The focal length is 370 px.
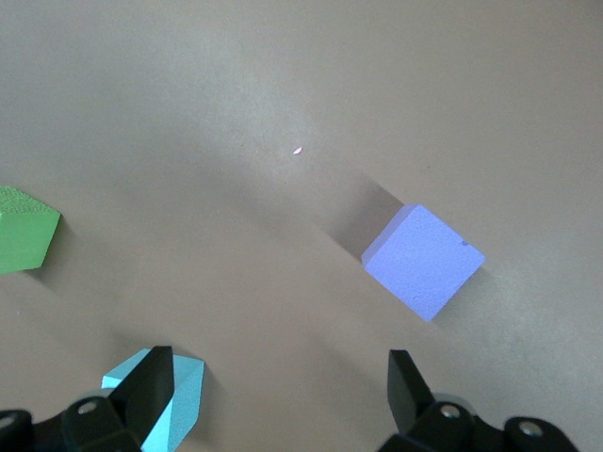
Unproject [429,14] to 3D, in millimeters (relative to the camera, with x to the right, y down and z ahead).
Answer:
(103, -179, 300)

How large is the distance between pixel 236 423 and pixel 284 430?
45mm

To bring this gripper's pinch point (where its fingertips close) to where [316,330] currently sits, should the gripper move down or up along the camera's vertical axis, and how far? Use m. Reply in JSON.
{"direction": "down", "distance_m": 0.027}

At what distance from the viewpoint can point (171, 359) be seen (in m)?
0.149

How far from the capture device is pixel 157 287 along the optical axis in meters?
0.345

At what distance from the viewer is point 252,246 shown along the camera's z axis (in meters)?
0.330

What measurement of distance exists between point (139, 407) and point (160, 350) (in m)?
0.024

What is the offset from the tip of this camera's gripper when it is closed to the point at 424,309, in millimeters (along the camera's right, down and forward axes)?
(94, -7, 89)

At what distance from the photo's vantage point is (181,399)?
11.78 inches

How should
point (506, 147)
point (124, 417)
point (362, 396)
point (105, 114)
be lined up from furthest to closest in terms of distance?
point (105, 114), point (362, 396), point (506, 147), point (124, 417)

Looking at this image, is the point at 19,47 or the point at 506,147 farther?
the point at 19,47

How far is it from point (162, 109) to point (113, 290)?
17.9 centimetres

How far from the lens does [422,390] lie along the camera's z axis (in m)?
0.118

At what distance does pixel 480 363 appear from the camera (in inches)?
12.11

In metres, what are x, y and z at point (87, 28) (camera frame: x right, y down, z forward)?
(-0.206, -0.191, 0.343)

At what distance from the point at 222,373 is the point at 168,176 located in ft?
0.624

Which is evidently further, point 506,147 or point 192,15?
point 192,15

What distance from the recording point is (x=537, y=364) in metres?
0.301

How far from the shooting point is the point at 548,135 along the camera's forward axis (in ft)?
0.958

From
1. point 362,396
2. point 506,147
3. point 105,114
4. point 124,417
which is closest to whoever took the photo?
point 124,417

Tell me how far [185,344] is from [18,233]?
0.176m

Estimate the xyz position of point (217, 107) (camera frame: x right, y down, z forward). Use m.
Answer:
(-0.079, -0.110, 0.329)

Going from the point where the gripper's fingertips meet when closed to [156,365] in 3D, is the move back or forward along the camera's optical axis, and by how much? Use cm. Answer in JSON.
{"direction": "back", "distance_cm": 3.1}

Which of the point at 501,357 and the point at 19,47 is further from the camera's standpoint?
the point at 19,47

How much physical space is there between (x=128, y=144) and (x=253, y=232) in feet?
0.481

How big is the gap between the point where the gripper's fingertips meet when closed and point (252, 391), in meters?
0.196

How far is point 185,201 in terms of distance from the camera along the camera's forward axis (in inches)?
13.27
